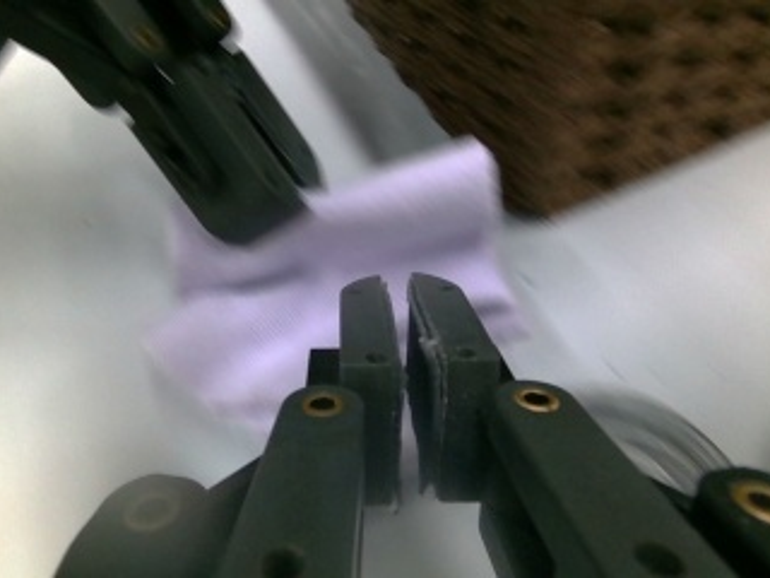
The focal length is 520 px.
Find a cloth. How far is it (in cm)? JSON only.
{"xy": [410, 222], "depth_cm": 13.3}
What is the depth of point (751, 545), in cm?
5.0
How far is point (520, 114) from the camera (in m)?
0.15
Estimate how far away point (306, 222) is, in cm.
12.7
